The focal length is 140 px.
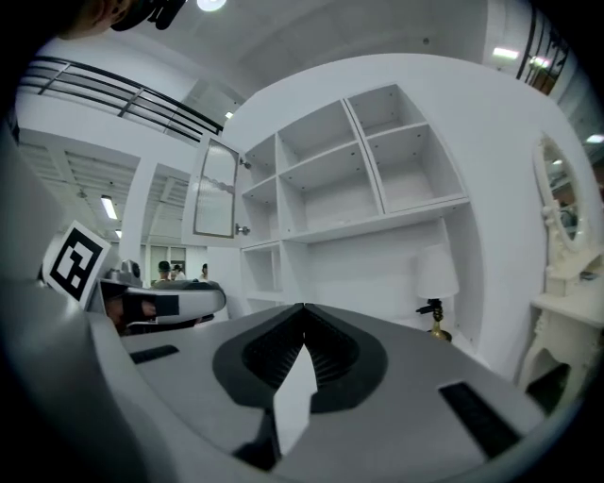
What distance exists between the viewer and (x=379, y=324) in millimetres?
65

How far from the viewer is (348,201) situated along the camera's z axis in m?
0.73

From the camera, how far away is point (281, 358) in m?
0.07

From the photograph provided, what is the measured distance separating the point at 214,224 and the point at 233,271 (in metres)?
0.75

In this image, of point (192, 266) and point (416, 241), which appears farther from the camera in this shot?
point (192, 266)

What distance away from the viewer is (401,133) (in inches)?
16.33

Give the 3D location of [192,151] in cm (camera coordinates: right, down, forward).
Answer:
(-162.8, -126.1, 159.3)

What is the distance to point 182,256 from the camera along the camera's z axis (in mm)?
4822

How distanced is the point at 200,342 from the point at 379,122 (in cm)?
105.7

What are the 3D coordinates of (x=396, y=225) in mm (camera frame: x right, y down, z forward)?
(409, -50, 564)

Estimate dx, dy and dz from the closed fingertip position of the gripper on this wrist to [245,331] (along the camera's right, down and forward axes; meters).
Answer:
(-0.021, -0.007, -0.047)

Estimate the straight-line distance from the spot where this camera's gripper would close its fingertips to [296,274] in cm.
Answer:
56.5

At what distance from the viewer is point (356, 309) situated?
0.64 m

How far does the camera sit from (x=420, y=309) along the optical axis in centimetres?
42.5

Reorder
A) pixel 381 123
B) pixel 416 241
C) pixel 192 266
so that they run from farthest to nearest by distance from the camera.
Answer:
pixel 192 266
pixel 381 123
pixel 416 241

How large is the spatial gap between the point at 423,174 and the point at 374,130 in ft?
1.27

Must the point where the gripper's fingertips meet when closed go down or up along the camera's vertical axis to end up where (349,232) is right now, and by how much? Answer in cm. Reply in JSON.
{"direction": "up", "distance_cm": 7.3}

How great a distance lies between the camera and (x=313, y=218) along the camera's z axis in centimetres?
81.8

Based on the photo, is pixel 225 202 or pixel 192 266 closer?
pixel 225 202

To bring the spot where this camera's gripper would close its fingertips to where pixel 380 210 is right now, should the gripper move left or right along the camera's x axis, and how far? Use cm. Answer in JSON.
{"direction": "right", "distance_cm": 25.5}

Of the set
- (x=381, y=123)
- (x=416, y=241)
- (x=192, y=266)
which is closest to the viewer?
(x=416, y=241)

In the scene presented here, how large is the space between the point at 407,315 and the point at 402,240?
0.35 m

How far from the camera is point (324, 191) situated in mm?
804

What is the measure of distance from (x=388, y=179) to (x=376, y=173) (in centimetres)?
26.6

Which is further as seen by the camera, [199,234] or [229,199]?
[229,199]

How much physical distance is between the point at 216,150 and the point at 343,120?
75.3 cm

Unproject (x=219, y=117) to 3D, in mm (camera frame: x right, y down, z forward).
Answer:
(-2256, -3201, 2803)
